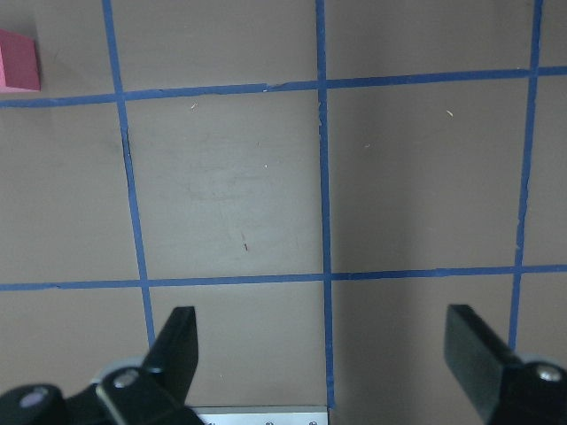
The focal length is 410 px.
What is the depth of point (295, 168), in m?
0.50
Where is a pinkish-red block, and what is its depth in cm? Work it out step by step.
Position in the image: (18, 60)
Edge pixels: (20, 34), (20, 92)
Span in the image = 92 - 34 = 58 px
True span ~ 6.3 cm
Depth = focal length * true span / span in the image = 410 * 6.3 / 58 = 44.5 cm
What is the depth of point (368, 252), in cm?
52.5
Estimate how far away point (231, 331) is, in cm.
55.8
